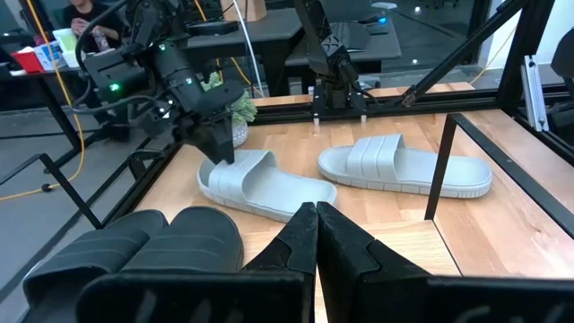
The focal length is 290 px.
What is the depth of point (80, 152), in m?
2.633
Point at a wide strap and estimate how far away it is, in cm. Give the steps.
Pixel: (371, 156)
Endpoints: (349, 153), (394, 157)
Size in pixels = √((394 − 349)² + (157 − 153)²) = 45 px
Physical size ≈ 6.7 cm
Depth = focal length × physical size / size in pixels = 290 × 6.7 / 45 = 43.2 cm
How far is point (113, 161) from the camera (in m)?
2.398
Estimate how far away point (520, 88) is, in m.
0.606
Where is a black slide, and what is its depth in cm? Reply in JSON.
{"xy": [104, 248], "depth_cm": 28.3}
